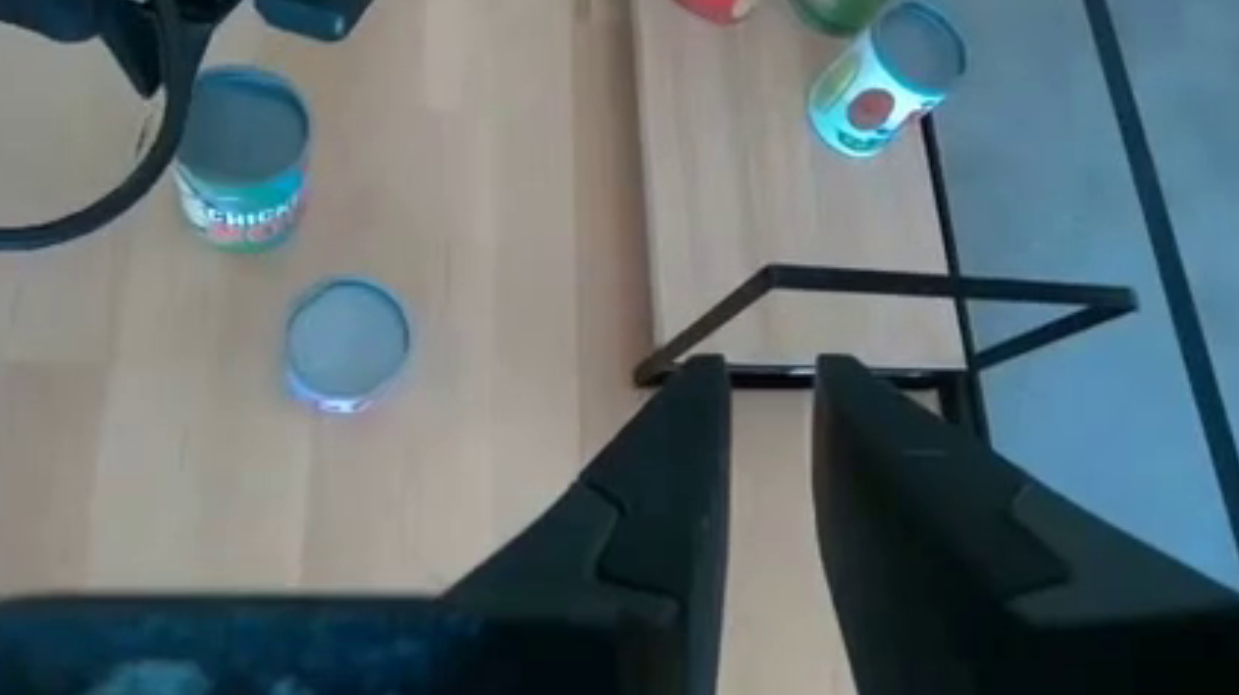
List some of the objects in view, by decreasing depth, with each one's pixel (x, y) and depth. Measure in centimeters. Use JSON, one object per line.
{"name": "small blue can", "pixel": [348, 340], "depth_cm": 48.1}
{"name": "green food can", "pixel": [239, 169], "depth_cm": 43.6}

